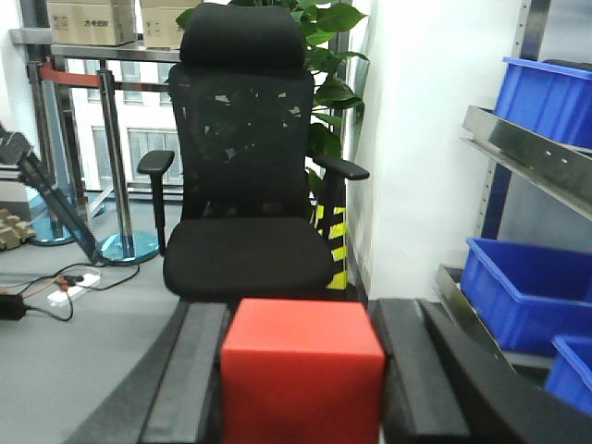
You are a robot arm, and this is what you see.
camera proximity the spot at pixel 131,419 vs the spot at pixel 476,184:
spot at pixel 131,419
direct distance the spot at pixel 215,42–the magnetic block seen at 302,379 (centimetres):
153
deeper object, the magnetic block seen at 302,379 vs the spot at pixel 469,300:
spot at pixel 469,300
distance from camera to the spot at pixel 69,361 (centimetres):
153
